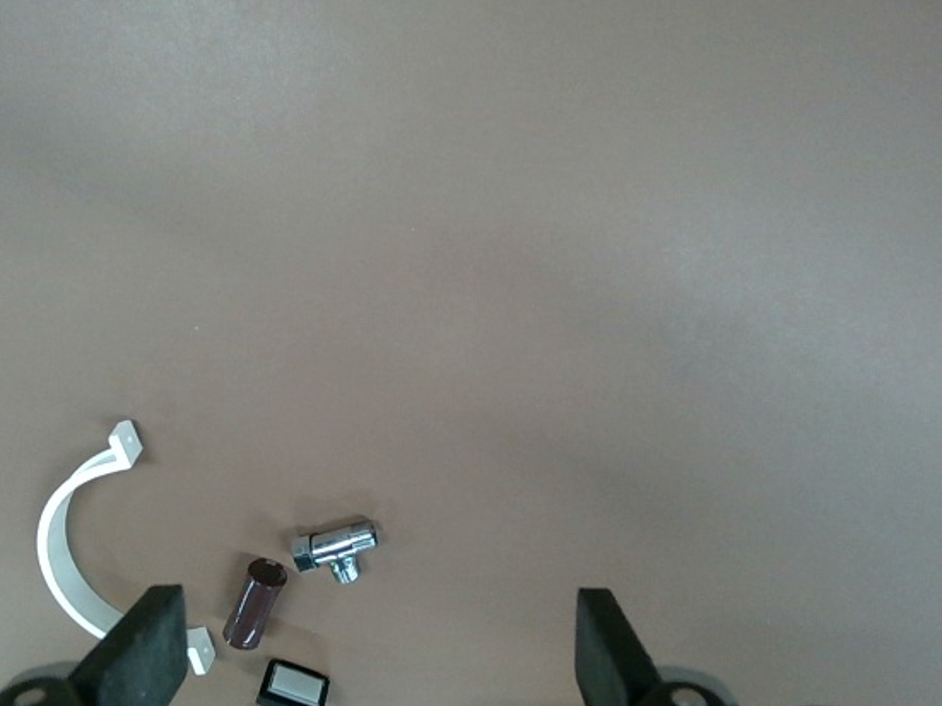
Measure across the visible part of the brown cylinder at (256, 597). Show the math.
True span ≈ 6.7 cm
Edge pixels: (234, 647), (272, 561)
Apparent span = √((272 − 234)² + (647 − 561)²) = 94 px
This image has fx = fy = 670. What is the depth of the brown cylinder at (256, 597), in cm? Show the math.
Distance from the camera = focal length × true span / apparent span = 670 × 6.7 / 94 = 47.8 cm
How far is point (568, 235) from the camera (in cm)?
41.1
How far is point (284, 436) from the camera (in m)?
0.455
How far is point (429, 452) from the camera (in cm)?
45.7
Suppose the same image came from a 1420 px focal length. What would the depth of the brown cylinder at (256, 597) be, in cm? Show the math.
Distance from the camera = focal length × true span / apparent span = 1420 × 6.7 / 94 = 101.2 cm
